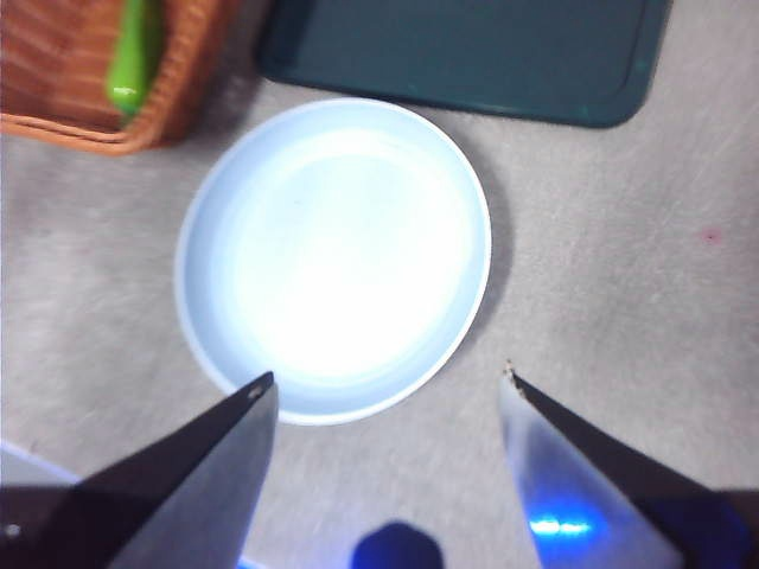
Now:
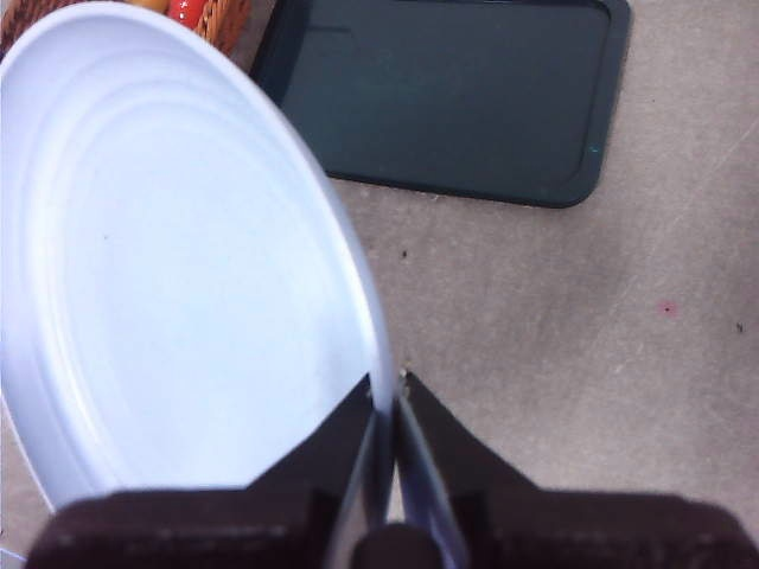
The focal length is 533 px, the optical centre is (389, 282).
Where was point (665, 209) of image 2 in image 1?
[716, 131]
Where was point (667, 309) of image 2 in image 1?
[710, 237]
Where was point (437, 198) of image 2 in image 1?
[469, 118]
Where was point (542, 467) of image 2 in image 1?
[569, 395]
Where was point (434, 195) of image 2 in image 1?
[466, 114]
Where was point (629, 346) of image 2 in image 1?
[667, 275]
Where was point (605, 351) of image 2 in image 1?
[641, 280]
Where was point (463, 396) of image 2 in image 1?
[489, 323]
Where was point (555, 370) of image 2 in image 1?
[587, 298]
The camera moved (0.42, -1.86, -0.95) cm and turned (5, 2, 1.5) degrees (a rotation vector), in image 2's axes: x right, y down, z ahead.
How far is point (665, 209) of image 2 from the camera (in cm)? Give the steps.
Same point in image 1: (716, 131)
Lens distortion: small
With the camera's turn undone = (716, 131) rotated by (-5, -2, -1.5) degrees = (681, 175)
Parallax in y = 175 - 209 = -34 px
Pixels from centre = 175 - 282 = -107 px
Depth = (focal length * move down - pixels from centre * move ahead) / parallax = (533 * (-1.86) - (-107) * (-0.95)) / (-34) = (-991.38 - 101.65) / (-34) = -1093.03 / (-34) = 32.1 cm
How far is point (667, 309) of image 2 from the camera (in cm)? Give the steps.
Same point in image 1: (710, 237)
Lens distortion: small
With the camera's turn undone = (710, 237) rotated by (-5, -2, -1.5) degrees = (683, 276)
Parallax in y = 276 - 309 = -33 px
Pixels from centre = 276 - 282 = -6 px
Depth = (focal length * move down - pixels from centre * move ahead) / parallax = (533 * (-1.86) - (-6) * (-0.95)) / (-33) = (-991.38 - 5.7) / (-33) = -997.08 / (-33) = 30.2 cm
